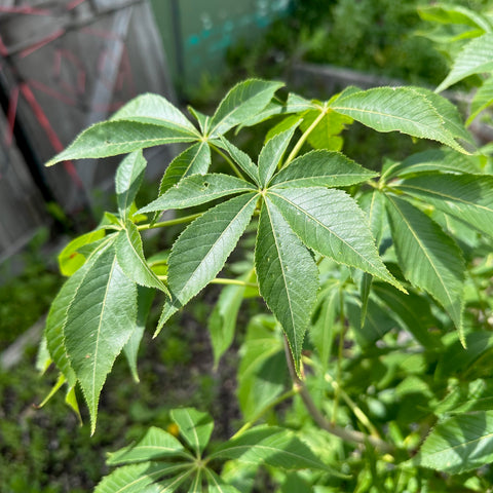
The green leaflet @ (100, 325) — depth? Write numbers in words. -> forty-six centimetres
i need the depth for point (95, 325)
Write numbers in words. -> forty-six centimetres
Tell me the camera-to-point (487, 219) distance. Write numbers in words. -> forty-nine centimetres
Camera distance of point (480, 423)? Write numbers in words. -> fifty centimetres
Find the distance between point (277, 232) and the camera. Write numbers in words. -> forty-five centimetres
